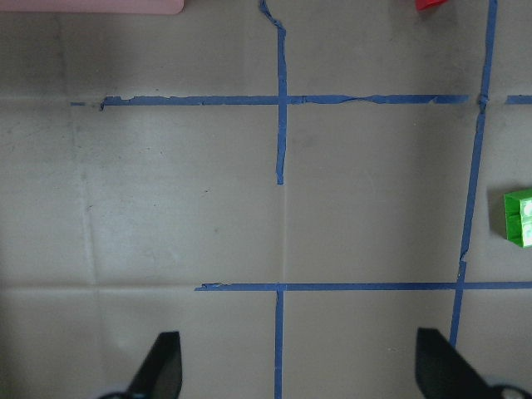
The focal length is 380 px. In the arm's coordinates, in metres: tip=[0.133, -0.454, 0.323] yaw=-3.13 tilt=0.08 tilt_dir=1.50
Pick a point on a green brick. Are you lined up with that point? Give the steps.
Green brick: pixel (519, 218)
Going straight down, the gripper lands at: (279, 202)
Offset right in the picture ≈ 0.289 m
Offset up in the picture ≈ -0.021 m
Picture right, in the arm's axes = (cos(yaw), sin(yaw)) = (cos(-3.13), sin(-3.13)) = (-1.000, -0.012)
Picture up, in the arm's axes = (-sin(yaw), cos(yaw)) = (0.012, -1.000)
Move = offset right × picture right + offset up × picture up = 0.289 × (-1.000, -0.012) + (-0.021) × (0.012, -1.000) = (-0.289, 0.018) m
Target = tip + move = (0.133, -0.454) + (-0.289, 0.018) = (-0.156, -0.436) m
Length of the move = √((-0.289)² + 0.018²) = 0.290 m
Lined up (within 0.02 m)? 0.290 ≥ 0.02, so no
